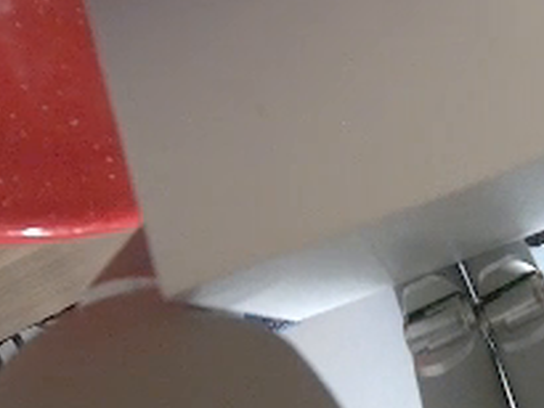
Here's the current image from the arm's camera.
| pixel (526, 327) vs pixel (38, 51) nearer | Pixel (526, 327) |
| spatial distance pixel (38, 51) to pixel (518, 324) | 0.12 metres |
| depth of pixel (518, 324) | 0.12 metres |
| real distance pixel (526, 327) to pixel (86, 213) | 0.12 metres |
